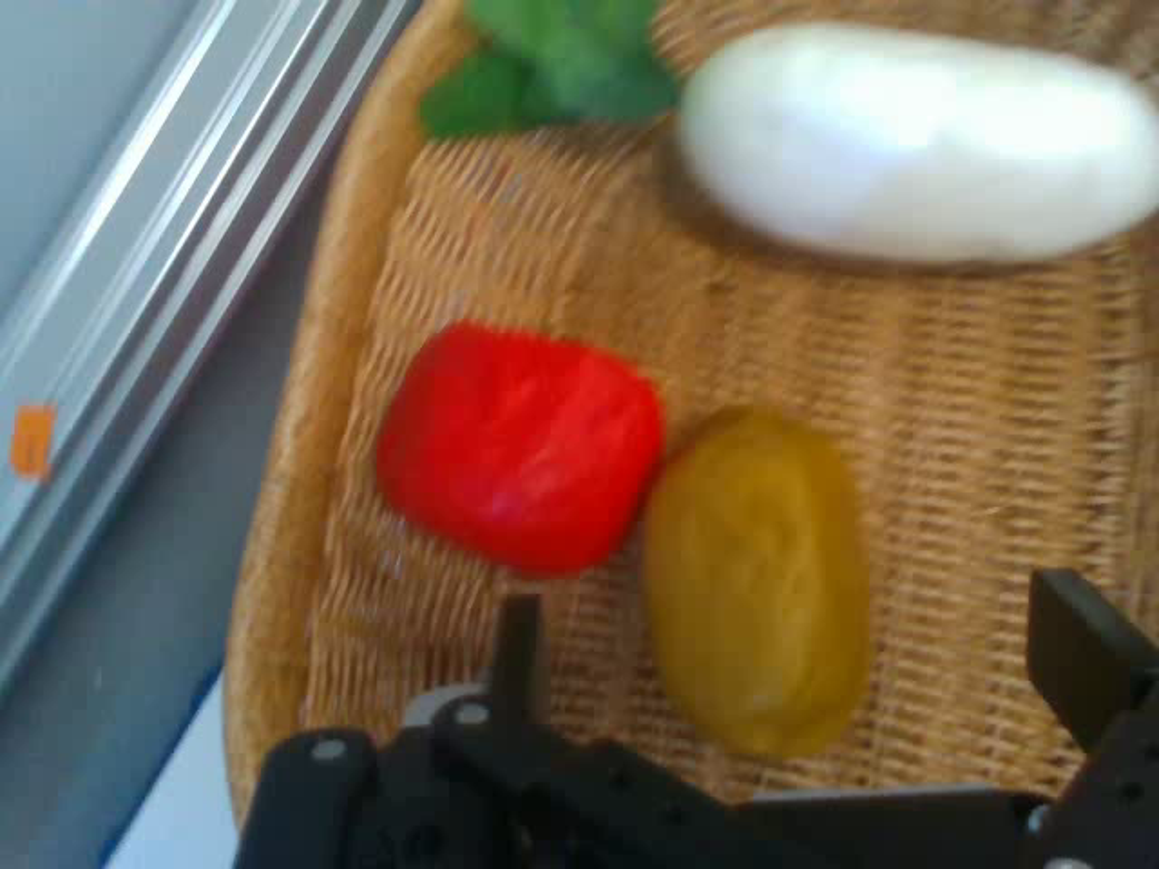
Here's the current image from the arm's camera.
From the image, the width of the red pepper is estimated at 7.1 cm.
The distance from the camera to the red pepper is 27.5 cm.
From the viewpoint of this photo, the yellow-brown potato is 25.7 cm away.
